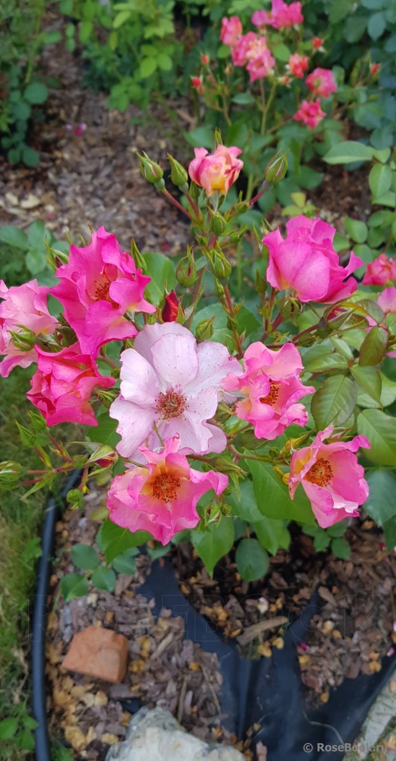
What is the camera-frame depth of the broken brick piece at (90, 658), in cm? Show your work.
Edge pixels: (70, 644), (126, 661)
Actual size across the line of sight ≈ 6.4 cm
Size in pixels = sqrt((126 - 70)^2 + (661 - 644)^2) = 59 px
Focal length ≈ 560 px
Distance = focal length * actual size / size in pixels = 560 * 6.4 / 59 = 60.7 cm
